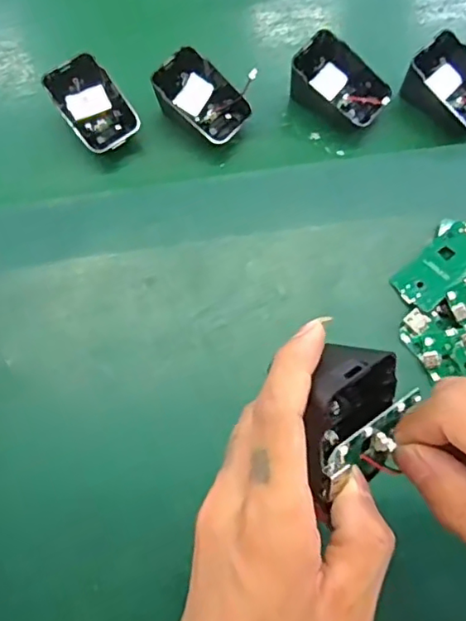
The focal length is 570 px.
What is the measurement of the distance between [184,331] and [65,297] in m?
0.080

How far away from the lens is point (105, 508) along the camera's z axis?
1.100 ft

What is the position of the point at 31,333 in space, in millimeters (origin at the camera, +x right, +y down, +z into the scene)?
(-129, 14, 357)

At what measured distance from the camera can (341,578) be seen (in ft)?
0.690

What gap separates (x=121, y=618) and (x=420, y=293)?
0.255m

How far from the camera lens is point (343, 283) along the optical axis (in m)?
0.373

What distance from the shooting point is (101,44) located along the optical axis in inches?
24.95

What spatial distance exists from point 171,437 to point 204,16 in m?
0.502

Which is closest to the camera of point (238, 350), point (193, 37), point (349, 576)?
point (349, 576)

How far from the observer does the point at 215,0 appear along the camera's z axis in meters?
0.627

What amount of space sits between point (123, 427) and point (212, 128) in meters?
0.217

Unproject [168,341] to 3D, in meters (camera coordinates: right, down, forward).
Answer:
(-0.042, 0.019, 0.362)

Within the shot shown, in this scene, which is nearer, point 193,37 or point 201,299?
point 201,299

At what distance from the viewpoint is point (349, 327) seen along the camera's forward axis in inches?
14.37

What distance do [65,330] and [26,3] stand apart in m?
0.434

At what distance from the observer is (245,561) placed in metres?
0.198

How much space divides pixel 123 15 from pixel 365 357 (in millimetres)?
565

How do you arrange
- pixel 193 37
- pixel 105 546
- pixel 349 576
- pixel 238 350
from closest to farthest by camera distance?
pixel 349 576 < pixel 105 546 < pixel 238 350 < pixel 193 37

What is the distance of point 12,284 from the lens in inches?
14.35

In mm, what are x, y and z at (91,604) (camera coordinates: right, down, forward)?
(-78, 160, 317)

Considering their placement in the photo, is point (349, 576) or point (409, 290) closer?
point (349, 576)

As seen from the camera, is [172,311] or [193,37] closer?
[172,311]

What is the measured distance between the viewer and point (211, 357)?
364 mm
